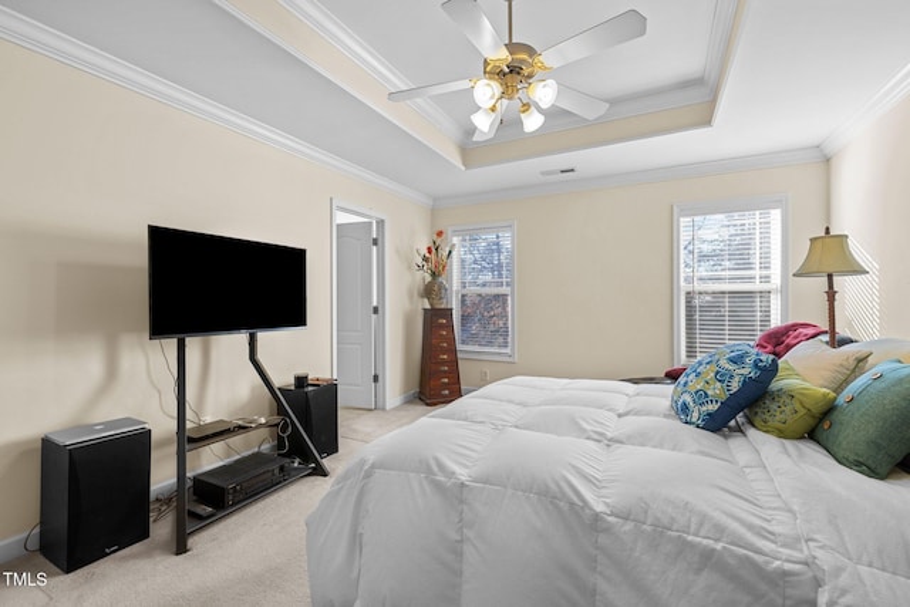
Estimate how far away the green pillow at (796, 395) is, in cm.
148.1
